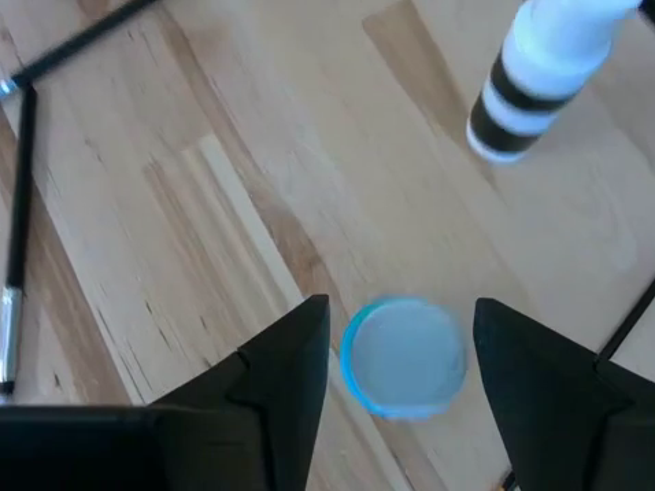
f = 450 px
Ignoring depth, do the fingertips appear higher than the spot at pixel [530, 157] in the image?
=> no
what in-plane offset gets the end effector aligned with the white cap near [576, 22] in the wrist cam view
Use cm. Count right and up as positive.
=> [+5.1, +7.3]
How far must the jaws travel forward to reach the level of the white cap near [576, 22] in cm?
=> 4.6
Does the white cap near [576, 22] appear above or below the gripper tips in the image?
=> above
